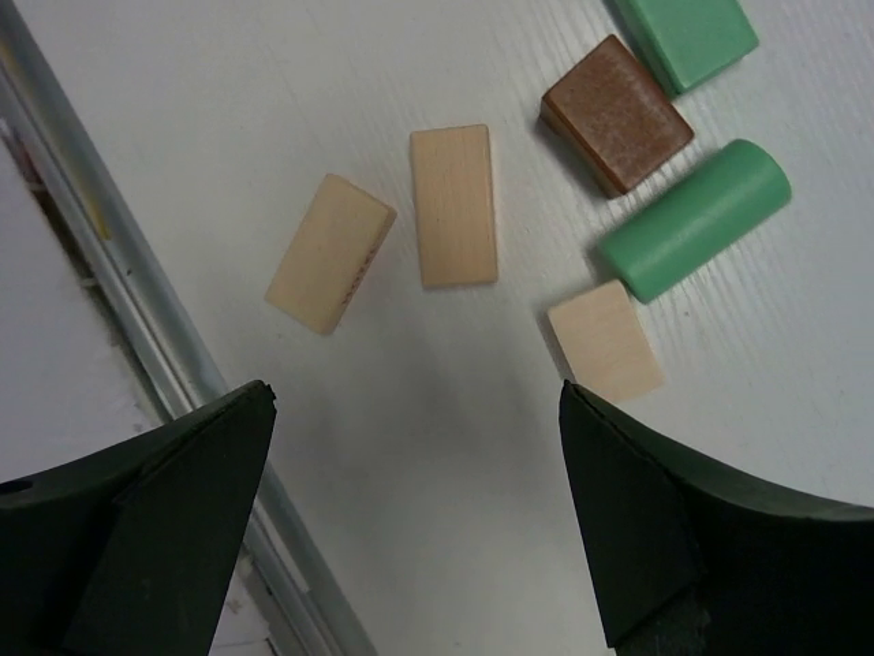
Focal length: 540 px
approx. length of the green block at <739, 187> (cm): 6.1
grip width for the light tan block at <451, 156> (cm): 2.9
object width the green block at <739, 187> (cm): 2.8
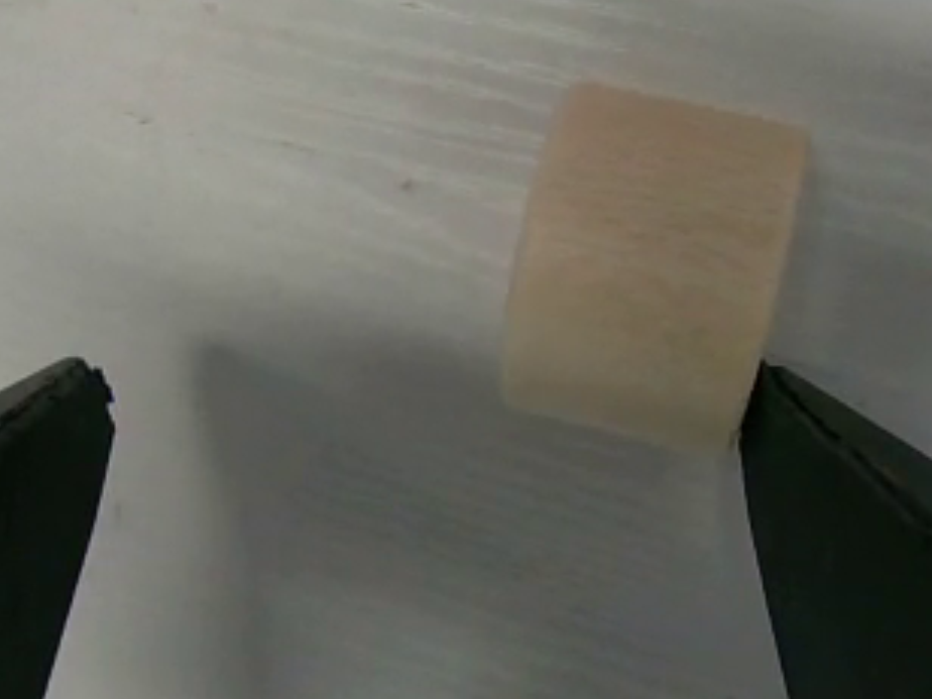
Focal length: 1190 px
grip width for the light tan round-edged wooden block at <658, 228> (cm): 2.9
